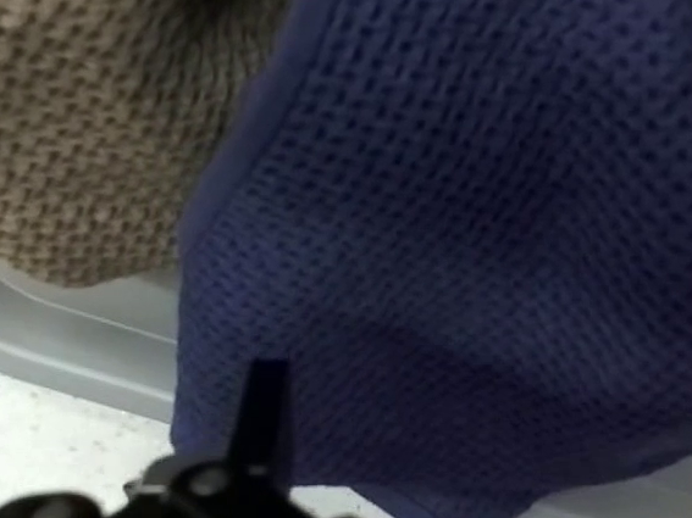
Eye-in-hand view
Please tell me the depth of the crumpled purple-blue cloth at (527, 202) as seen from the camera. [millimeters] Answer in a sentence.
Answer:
The camera sees the crumpled purple-blue cloth at (527, 202) at a depth of 186 millimeters.
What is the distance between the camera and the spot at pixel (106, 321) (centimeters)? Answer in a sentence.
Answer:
In camera coordinates, the spot at pixel (106, 321) has a depth of 27.6 centimeters.
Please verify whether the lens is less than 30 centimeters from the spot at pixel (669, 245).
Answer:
yes
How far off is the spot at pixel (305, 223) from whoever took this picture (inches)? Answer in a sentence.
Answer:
The z-distance from the camera to the spot at pixel (305, 223) is 7.4 inches.
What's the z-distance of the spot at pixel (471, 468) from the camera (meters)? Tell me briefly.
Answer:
The depth of the spot at pixel (471, 468) is 0.237 meters.
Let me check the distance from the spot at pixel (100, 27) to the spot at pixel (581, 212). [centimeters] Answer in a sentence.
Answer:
The real-world distance between the spot at pixel (100, 27) and the spot at pixel (581, 212) is approximately 10.2 centimeters.
